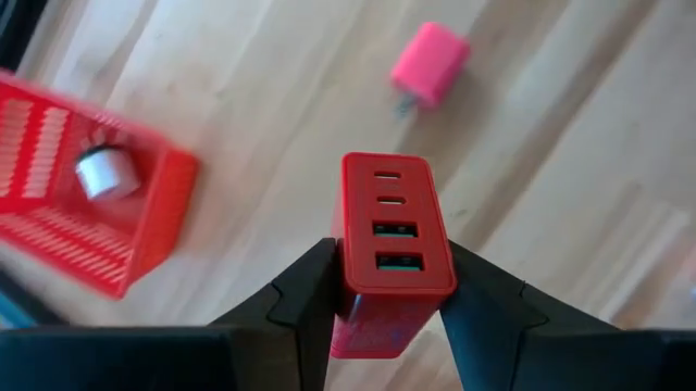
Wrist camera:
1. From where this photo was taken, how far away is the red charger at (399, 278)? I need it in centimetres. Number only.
8.3
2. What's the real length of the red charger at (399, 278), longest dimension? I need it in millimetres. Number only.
66
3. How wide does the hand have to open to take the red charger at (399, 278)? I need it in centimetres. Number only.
2.7
